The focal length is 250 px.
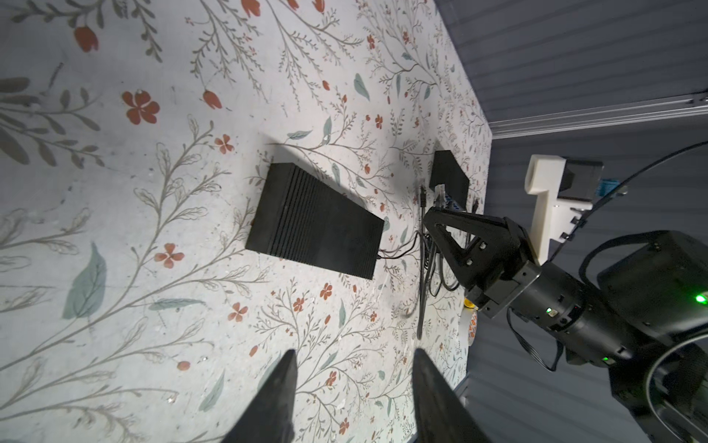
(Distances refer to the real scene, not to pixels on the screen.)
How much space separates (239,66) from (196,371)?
0.653 ft

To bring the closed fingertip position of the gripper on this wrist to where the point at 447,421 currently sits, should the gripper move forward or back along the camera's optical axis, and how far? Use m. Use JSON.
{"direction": "back", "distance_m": 0.031}

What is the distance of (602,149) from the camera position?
0.659m

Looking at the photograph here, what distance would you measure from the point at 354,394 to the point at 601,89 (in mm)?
814

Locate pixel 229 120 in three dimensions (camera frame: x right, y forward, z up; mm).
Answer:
(-86, 173, 66)

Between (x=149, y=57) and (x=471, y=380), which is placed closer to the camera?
(x=149, y=57)

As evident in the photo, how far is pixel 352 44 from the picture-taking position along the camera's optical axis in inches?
10.35

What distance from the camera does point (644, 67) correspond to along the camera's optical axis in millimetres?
507

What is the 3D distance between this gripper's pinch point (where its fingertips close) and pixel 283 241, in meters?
0.109

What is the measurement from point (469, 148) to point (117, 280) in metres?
0.666

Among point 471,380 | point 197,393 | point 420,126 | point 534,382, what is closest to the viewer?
point 197,393

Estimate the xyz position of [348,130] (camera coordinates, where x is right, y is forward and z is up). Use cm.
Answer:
(-0.6, 26.8, 9.1)

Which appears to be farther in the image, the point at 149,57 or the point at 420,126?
the point at 420,126

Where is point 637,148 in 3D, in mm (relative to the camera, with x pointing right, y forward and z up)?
(709, 620, 170)

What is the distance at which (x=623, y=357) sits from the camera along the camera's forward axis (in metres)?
0.216

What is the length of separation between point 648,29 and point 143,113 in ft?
2.429

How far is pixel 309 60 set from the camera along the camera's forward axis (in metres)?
0.222

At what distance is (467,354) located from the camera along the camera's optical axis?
0.747 m

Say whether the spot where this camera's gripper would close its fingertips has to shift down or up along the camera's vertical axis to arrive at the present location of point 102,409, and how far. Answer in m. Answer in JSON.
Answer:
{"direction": "down", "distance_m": 0.043}

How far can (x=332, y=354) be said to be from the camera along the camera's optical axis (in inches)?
10.90

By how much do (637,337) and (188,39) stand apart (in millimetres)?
404

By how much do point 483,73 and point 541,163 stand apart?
0.513 metres

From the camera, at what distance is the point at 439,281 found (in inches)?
20.58

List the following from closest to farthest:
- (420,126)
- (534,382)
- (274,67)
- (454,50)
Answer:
1. (274,67)
2. (420,126)
3. (454,50)
4. (534,382)

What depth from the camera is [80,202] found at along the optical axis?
0.399ft

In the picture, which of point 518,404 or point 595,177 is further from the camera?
point 518,404

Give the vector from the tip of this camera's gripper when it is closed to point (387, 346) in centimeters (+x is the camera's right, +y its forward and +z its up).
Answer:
(5.0, 27.5, -12.2)
